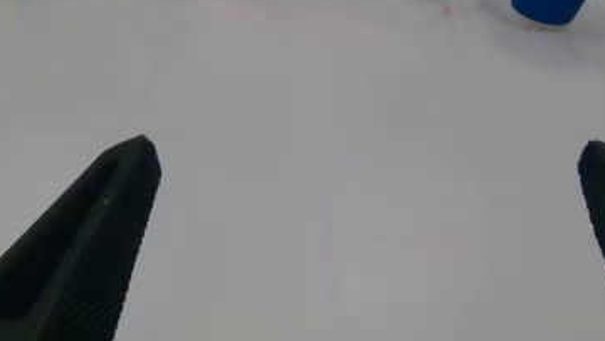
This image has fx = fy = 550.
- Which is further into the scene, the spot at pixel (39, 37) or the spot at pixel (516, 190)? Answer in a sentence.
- Measured from the camera, the farther of the spot at pixel (39, 37) and the spot at pixel (516, 190) is the spot at pixel (39, 37).
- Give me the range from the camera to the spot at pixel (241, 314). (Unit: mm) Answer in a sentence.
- The picture puts the spot at pixel (241, 314) at a depth of 253 mm.
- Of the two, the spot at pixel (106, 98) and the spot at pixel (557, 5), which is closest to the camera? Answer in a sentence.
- Between the spot at pixel (557, 5) and the spot at pixel (106, 98), the nearer to the camera turns out to be the spot at pixel (106, 98).
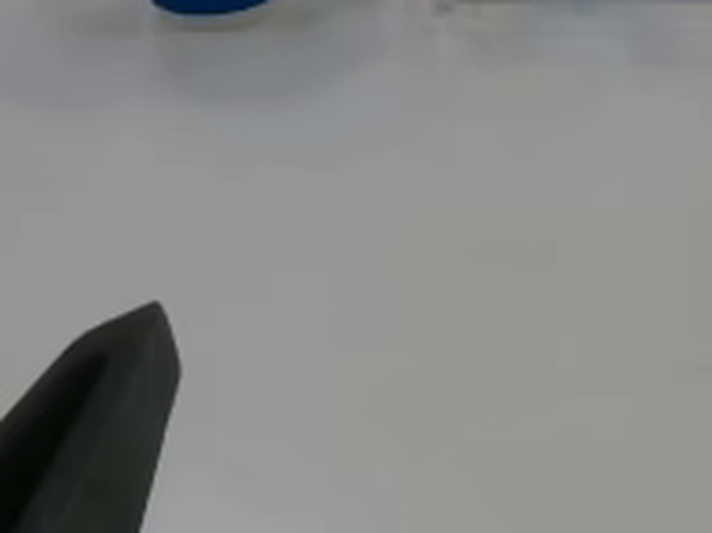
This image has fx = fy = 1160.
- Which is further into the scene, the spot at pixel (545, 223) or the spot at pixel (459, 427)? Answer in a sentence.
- Measured from the camera, the farther of the spot at pixel (545, 223) and the spot at pixel (459, 427) is the spot at pixel (545, 223).
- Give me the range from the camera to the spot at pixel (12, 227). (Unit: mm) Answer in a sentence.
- The picture puts the spot at pixel (12, 227) at a depth of 407 mm.
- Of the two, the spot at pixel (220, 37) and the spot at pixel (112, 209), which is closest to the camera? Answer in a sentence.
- Between the spot at pixel (112, 209) and the spot at pixel (220, 37), the nearer to the camera turns out to be the spot at pixel (112, 209).
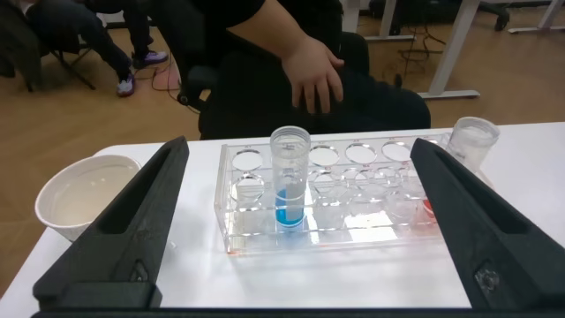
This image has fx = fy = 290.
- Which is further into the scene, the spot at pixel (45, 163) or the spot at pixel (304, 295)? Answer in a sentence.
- Measured from the camera, the farther of the spot at pixel (45, 163) and the spot at pixel (304, 295) is the spot at pixel (45, 163).
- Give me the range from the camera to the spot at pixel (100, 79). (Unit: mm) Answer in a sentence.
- The picture puts the spot at pixel (100, 79) at a depth of 2042 mm.
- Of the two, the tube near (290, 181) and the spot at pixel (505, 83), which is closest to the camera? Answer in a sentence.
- Between the spot at pixel (505, 83) and the tube near (290, 181), the nearer to the camera turns out to be the tube near (290, 181).
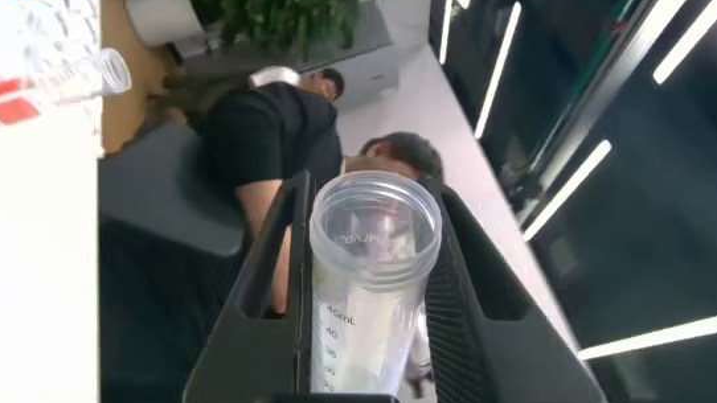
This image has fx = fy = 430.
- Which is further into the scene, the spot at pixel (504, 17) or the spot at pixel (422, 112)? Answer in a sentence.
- Measured from the camera, the farther of the spot at pixel (504, 17) and the spot at pixel (422, 112) is the spot at pixel (504, 17).
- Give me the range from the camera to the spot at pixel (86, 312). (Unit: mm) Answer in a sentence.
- The picture puts the spot at pixel (86, 312) at a depth of 362 mm.
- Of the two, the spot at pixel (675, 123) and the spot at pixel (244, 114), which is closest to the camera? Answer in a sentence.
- Between the spot at pixel (244, 114) and the spot at pixel (675, 123), the nearer to the camera turns out to be the spot at pixel (244, 114).
